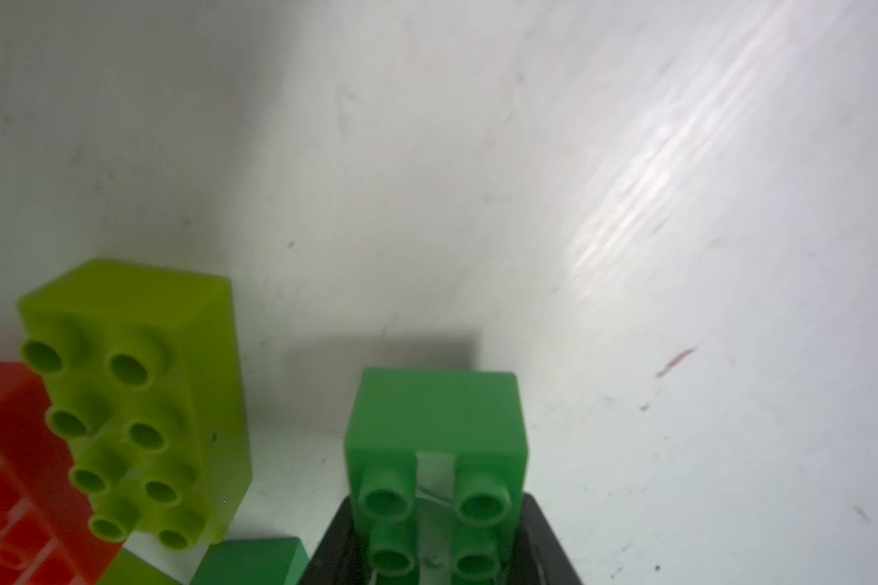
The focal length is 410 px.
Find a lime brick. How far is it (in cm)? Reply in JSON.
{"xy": [134, 403], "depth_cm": 8.4}
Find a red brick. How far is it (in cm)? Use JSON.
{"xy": [8, 430], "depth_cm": 9.9}
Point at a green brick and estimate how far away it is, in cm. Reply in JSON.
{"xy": [436, 422], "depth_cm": 7.6}
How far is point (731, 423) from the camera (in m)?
0.103
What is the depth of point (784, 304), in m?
0.088
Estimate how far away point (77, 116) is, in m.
0.079
